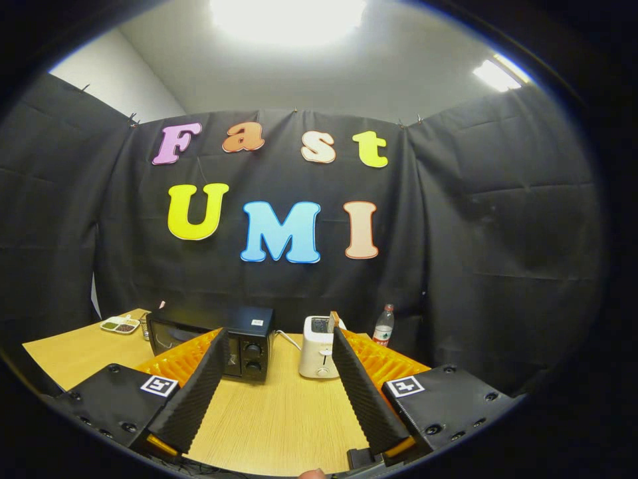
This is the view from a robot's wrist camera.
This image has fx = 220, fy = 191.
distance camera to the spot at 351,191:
1052 mm
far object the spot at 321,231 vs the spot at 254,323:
the spot at 321,231
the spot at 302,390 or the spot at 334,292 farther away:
the spot at 334,292
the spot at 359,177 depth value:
1071 mm
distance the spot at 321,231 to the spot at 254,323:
607 mm
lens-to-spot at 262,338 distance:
439 mm
